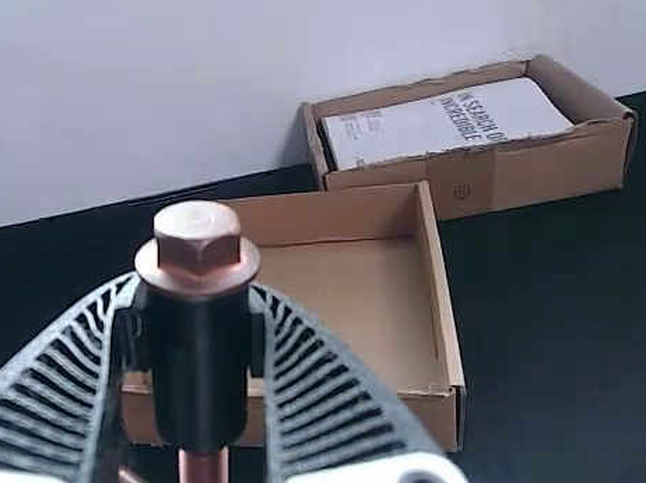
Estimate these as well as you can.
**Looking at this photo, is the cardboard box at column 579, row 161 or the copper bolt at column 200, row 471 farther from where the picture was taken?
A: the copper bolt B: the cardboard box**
B: the cardboard box

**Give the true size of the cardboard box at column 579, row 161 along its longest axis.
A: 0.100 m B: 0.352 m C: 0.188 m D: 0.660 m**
C: 0.188 m

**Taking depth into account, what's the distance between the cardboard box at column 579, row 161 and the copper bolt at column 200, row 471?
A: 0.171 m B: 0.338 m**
B: 0.338 m

